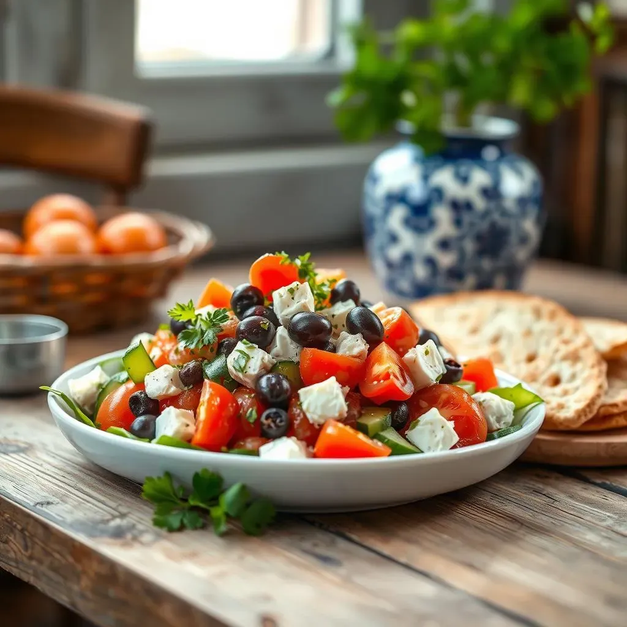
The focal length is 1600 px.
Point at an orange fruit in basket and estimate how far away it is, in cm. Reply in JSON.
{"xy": [59, 212], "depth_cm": 130.1}
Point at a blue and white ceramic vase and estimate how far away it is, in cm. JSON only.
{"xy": [453, 212], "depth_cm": 135.9}
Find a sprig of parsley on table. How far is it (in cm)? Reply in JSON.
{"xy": [206, 504], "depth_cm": 85.9}
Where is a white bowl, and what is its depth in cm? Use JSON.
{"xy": [299, 475], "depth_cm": 84.4}
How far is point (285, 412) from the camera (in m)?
0.870
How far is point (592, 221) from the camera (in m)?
1.881
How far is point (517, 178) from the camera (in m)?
1.373
